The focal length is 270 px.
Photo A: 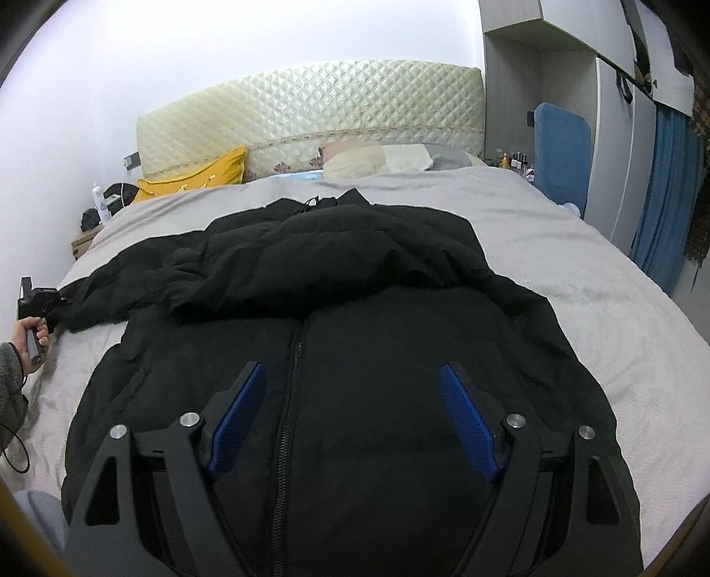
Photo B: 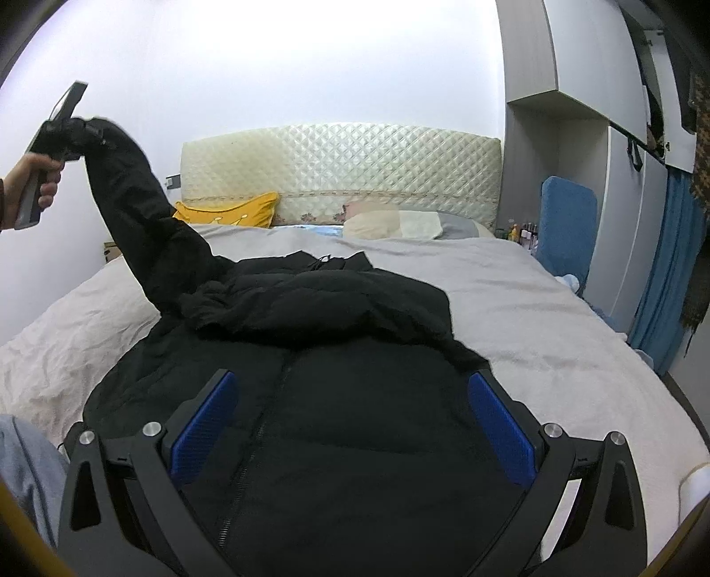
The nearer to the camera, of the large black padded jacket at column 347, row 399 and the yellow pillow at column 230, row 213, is the large black padded jacket.
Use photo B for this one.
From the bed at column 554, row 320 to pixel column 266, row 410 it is 61.5 cm.
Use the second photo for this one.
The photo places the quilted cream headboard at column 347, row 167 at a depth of 121.8 cm.
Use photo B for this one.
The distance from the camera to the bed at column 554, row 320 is 50.9 cm.
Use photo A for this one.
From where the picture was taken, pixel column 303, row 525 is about 12.1 cm away.
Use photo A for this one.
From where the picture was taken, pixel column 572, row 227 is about 51.7 cm away.
